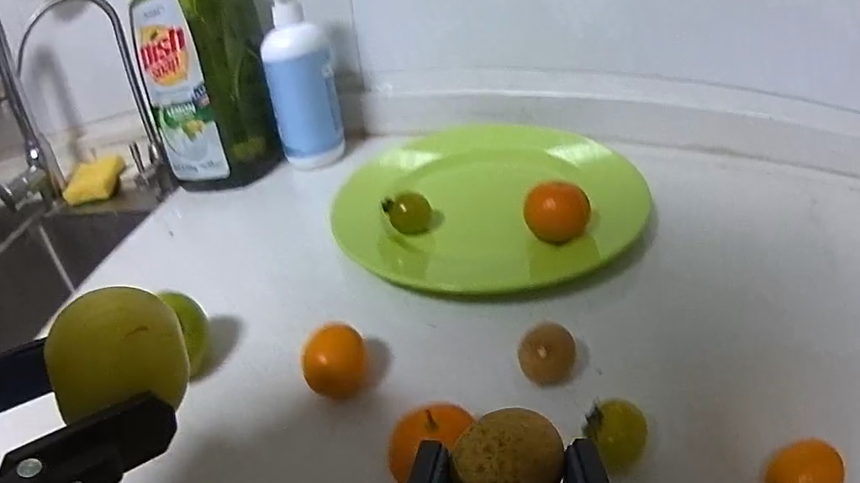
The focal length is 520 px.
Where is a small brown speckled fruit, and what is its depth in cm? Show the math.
Pixel: (508, 462)
Endpoints: (451, 462), (564, 462)
Size in the image = 564 - 451 = 113 px
Actual size ≈ 2.6 cm
Distance from the camera = focal length * actual size / size in the image = 520 * 2.6 / 113 = 12.0 cm
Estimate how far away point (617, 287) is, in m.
0.302
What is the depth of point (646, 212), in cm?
32.4
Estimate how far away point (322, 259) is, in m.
0.337
